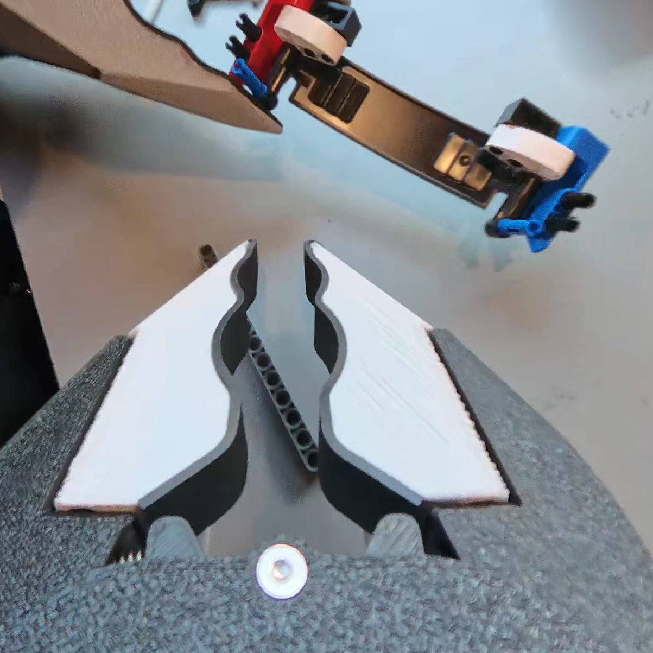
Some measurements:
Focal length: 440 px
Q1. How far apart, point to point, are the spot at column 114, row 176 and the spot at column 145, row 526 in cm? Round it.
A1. 20 cm or so.

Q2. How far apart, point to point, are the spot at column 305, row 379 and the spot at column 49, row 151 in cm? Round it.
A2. 19 cm or so.

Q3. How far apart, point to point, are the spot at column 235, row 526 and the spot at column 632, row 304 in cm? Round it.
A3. 17 cm or so.

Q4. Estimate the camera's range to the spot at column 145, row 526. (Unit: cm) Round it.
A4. Around 6 cm.

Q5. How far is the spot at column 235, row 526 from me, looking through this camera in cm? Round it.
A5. 16 cm or so.

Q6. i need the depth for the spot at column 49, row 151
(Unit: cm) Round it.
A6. It's 22 cm away.

